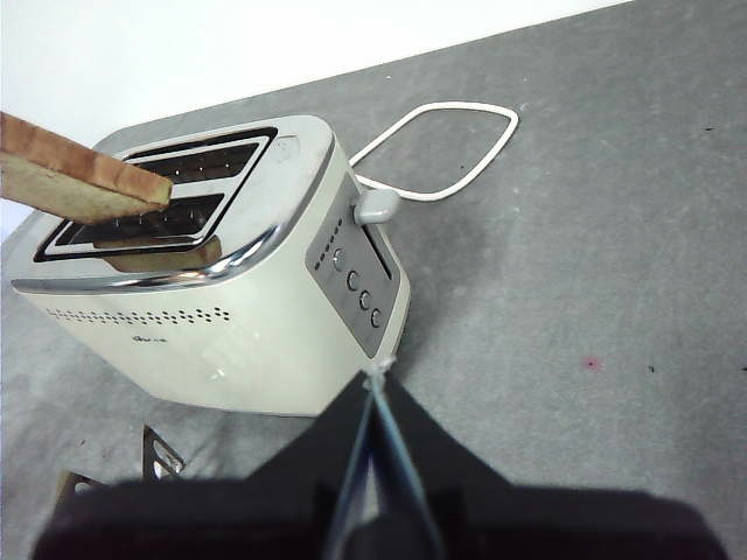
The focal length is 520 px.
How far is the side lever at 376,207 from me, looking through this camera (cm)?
Somewhere near 34.0 cm.

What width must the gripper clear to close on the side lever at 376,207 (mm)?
I'd put it at 29 mm.

